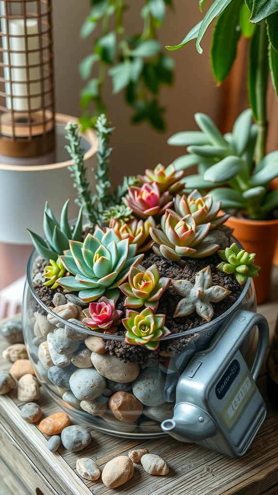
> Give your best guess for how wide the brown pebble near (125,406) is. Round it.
0.04 m
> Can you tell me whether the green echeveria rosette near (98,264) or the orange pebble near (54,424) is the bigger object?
the green echeveria rosette
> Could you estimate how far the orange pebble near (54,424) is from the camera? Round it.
0.90 m
